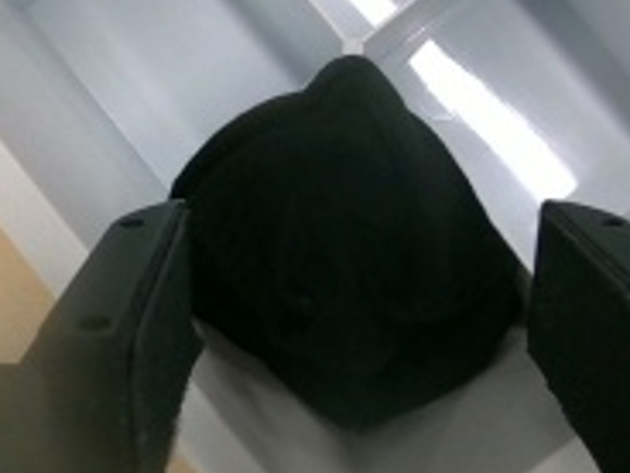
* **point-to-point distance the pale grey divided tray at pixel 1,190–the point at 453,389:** 3.9 inches
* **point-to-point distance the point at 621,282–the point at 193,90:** 5.6 inches
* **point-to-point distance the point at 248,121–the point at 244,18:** 2.6 inches
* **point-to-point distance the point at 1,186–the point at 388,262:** 2.7 inches
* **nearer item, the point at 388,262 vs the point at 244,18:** The point at 388,262
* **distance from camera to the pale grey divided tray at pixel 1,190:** 4.8 inches
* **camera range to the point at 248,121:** 5.4 inches
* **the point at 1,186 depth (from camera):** 4.8 inches
